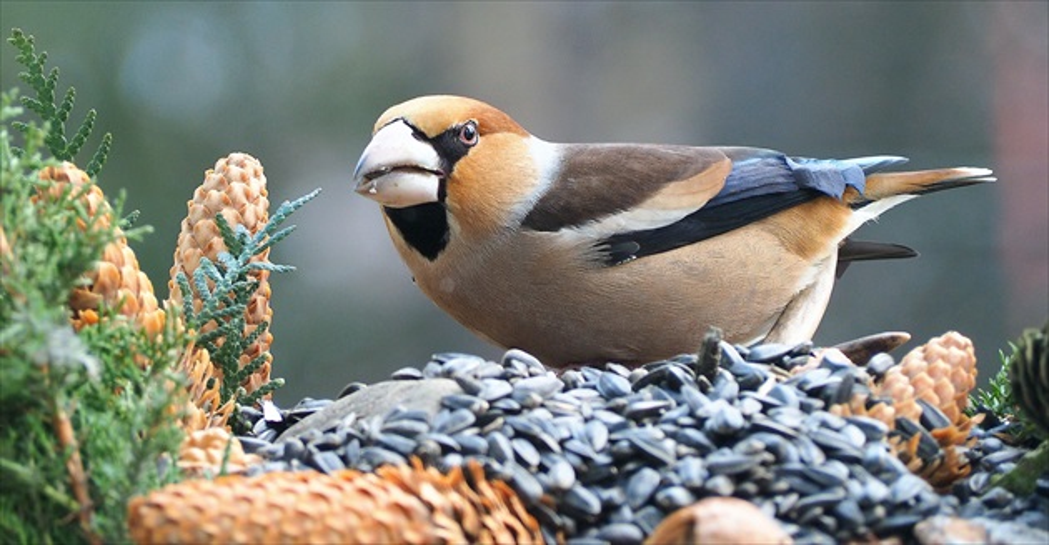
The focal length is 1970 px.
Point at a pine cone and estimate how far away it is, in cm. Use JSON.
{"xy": [207, 242], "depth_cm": 54.1}
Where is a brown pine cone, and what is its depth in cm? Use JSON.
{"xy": [112, 264], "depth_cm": 46.4}
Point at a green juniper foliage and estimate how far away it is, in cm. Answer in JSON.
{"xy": [235, 299], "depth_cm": 52.8}
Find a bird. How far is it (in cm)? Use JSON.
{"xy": [623, 230], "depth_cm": 56.5}
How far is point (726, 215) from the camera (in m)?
0.58
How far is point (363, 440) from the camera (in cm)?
44.8
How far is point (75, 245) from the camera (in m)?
0.42
